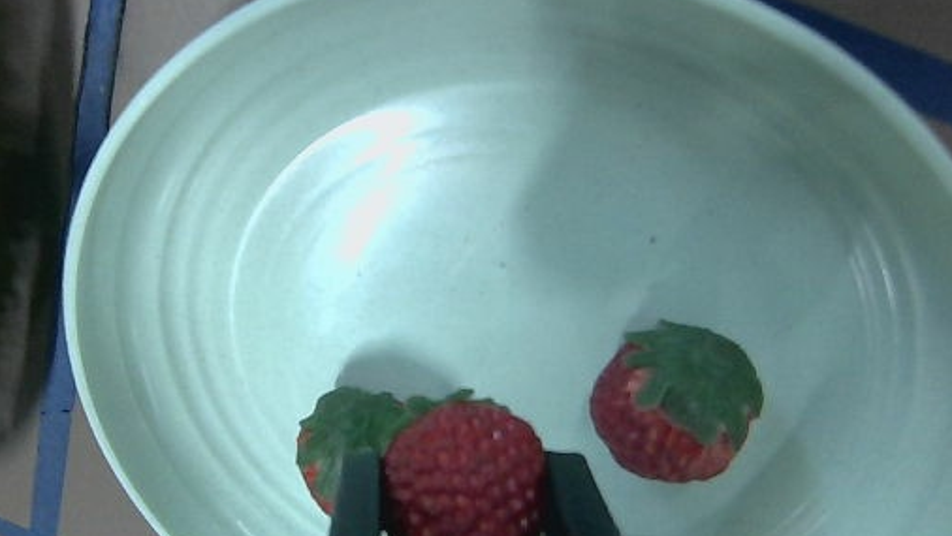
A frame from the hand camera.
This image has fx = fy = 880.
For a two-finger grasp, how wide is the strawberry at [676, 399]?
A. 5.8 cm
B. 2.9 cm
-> B
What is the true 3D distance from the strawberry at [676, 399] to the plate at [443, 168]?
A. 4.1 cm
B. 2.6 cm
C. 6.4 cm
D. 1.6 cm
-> C
